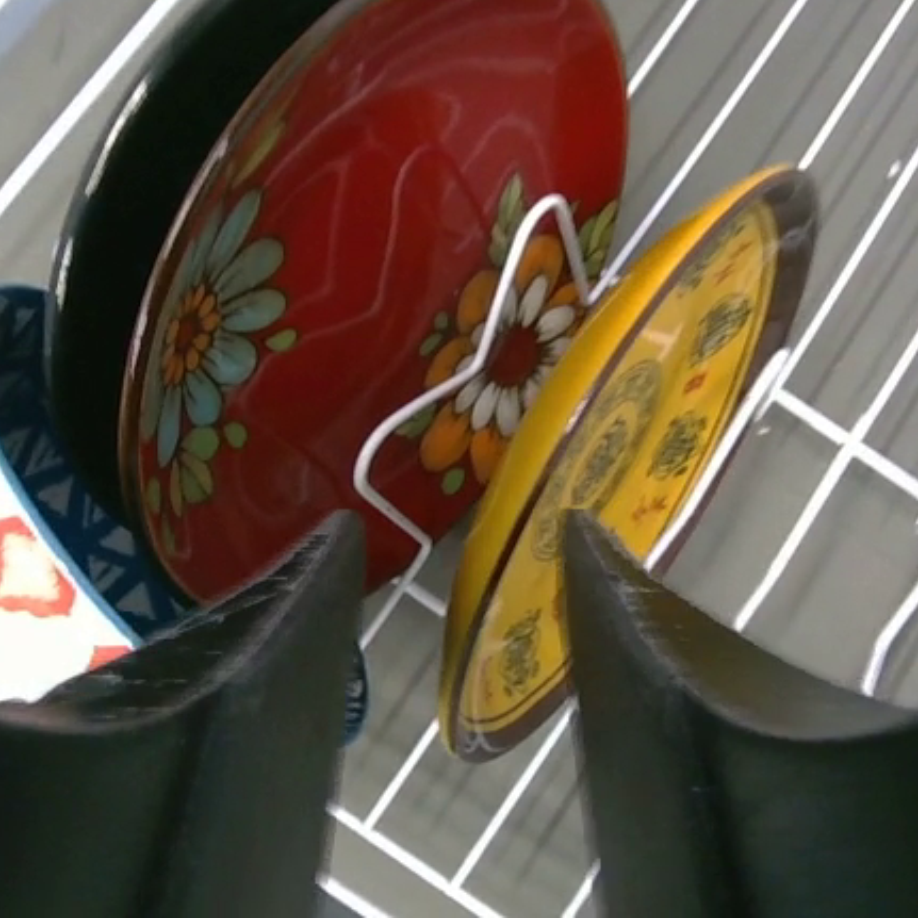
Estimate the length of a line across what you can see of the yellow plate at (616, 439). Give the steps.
Real size ≈ 12.8 cm
Edge pixels: (440, 725), (785, 167)
Apparent size = √((785 - 440)² + (725 - 167)²) = 656 px
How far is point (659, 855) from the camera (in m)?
0.067
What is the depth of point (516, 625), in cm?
20.2
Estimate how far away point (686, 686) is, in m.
0.073
